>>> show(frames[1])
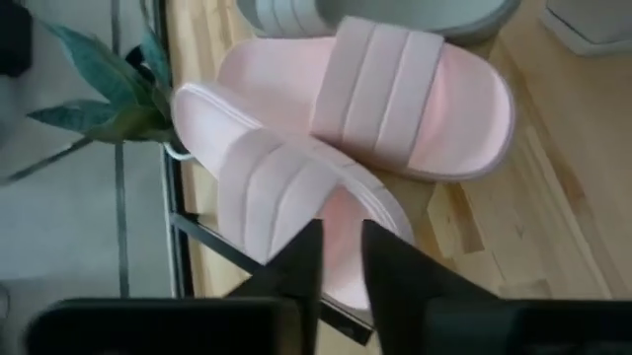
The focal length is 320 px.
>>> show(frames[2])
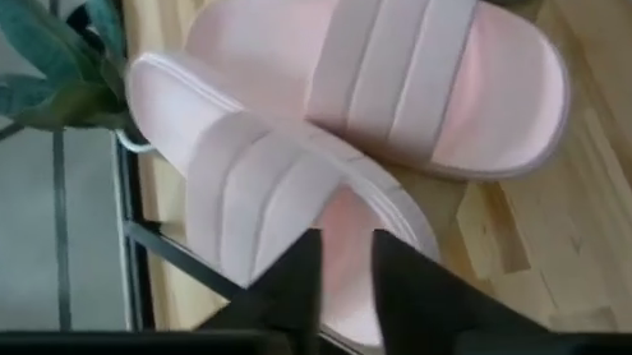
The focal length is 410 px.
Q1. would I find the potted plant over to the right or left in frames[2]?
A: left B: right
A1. A

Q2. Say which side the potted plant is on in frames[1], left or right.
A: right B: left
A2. B

